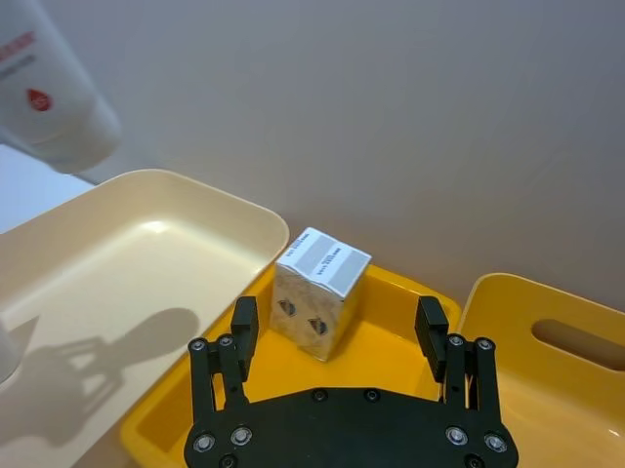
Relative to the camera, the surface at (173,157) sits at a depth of 47.7 centimeters.
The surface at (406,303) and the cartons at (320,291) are 10.5 centimeters apart.
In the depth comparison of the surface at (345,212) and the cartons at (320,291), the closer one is the cartons at (320,291).
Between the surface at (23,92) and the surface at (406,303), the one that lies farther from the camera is the surface at (406,303).
